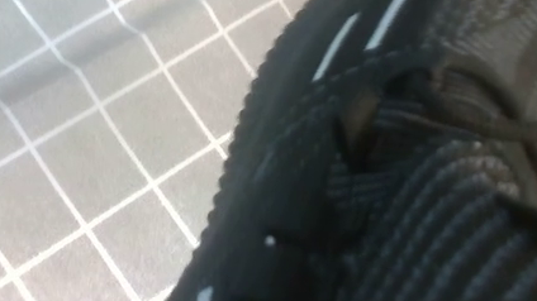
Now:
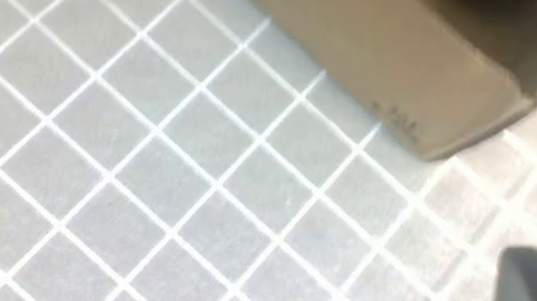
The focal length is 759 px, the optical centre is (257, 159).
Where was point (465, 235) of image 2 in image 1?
out of view
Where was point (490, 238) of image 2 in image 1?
out of view
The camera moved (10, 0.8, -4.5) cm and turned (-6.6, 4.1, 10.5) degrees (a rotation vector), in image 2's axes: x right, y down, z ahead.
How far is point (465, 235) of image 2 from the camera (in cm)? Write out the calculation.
Match in image 1: out of view, so can't triangulate
Estimated depth ≈ 46.8 cm
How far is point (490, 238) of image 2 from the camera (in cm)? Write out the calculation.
Match in image 1: out of view, so can't triangulate
Estimated depth ≈ 47.2 cm
